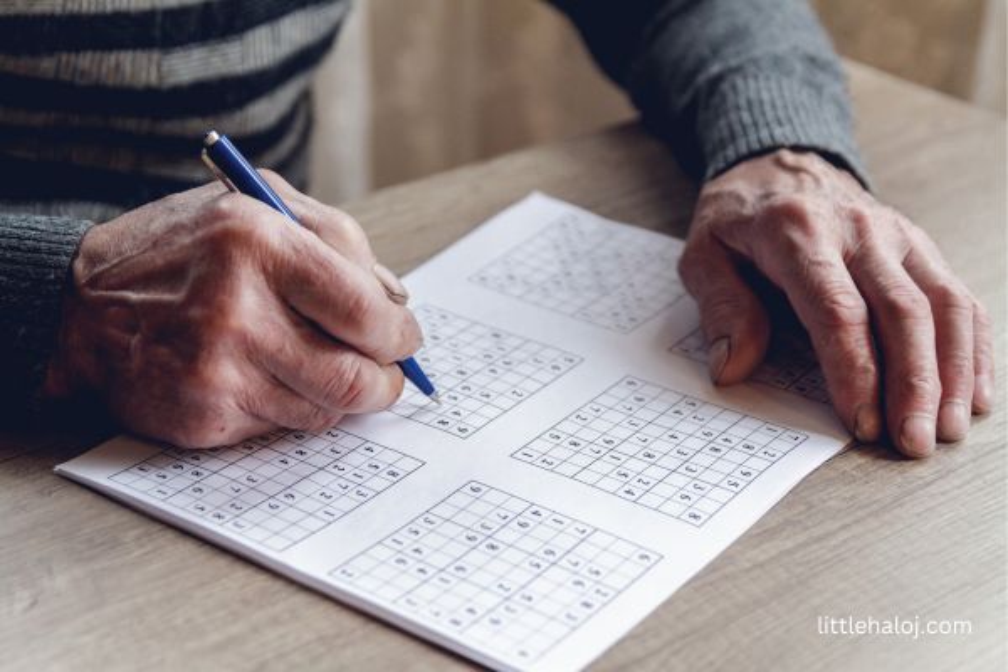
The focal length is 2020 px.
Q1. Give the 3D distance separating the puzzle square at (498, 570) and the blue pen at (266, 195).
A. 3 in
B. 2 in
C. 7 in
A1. C. 7 in

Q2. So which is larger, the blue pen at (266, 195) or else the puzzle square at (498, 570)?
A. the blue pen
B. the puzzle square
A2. A. the blue pen

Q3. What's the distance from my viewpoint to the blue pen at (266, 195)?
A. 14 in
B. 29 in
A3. B. 29 in

